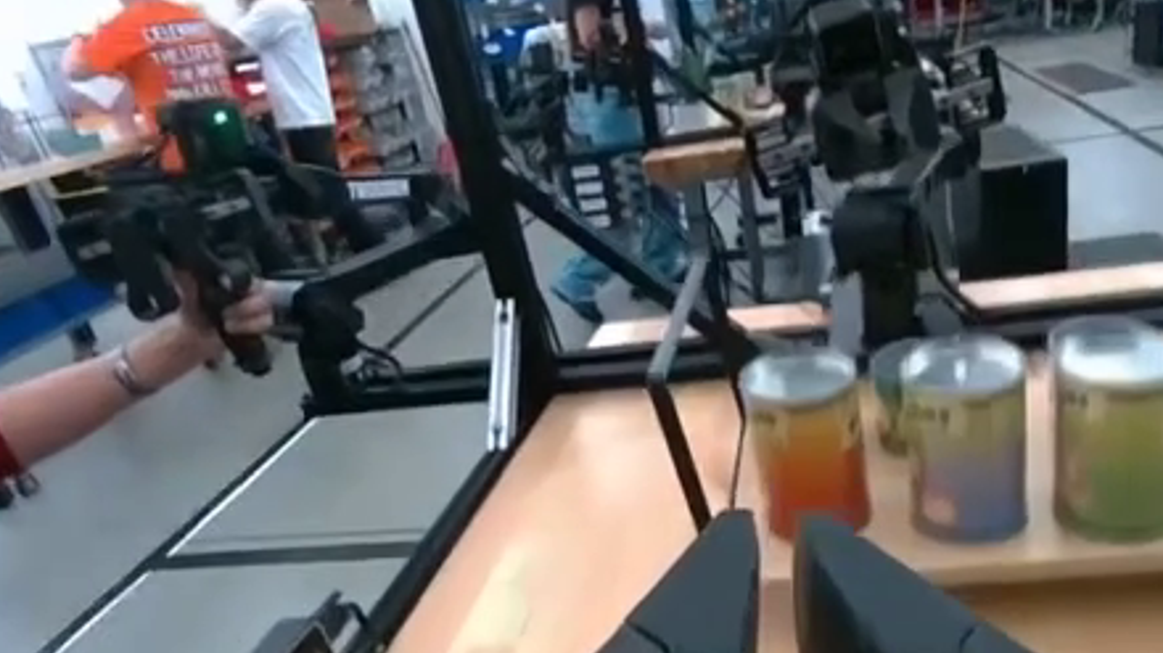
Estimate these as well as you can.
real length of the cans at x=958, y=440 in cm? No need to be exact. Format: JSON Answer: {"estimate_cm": 12}
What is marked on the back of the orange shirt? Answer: There are several lines of white lettering across the back of the orange shirt.
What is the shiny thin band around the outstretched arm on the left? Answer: A bracelet or watch band.
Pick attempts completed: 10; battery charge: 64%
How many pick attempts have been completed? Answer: 10 pick attempts
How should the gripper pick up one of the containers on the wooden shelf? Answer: Close the jaws gently around its sides and lift it straight up so it doesn't knock its neighbours.
